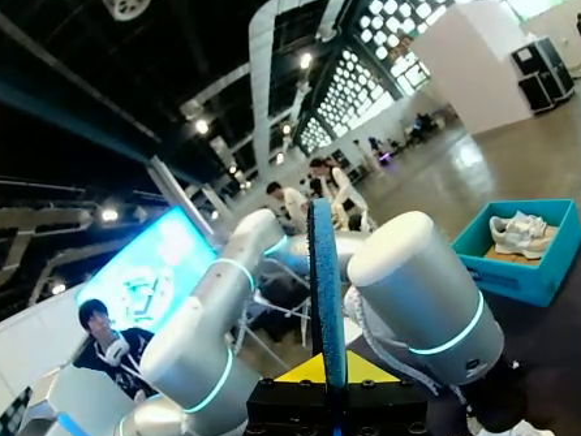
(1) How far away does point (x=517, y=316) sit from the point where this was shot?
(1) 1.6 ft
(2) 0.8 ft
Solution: 1
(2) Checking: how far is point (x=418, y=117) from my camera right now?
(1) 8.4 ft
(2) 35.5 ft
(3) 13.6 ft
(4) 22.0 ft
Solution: 4
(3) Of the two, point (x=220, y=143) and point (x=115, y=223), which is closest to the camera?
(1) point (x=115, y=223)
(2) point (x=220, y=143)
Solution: 1
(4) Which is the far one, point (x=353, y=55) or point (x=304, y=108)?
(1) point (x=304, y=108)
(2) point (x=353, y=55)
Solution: 1
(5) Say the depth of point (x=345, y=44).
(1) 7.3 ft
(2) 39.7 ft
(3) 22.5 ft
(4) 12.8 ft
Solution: 3
